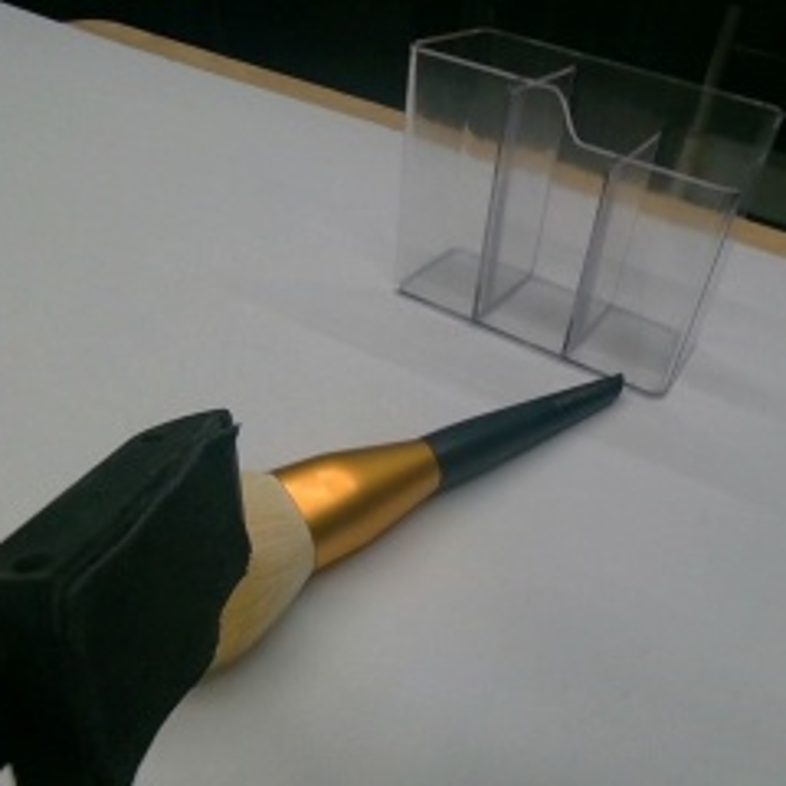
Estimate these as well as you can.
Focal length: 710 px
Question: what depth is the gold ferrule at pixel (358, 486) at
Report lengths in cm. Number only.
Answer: 19.1

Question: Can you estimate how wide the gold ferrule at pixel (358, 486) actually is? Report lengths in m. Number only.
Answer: 0.022

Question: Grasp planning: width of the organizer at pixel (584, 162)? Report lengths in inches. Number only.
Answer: 5.0

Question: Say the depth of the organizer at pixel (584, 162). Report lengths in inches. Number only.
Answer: 9.6

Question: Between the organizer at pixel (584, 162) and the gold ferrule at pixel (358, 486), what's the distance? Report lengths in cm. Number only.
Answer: 13.5

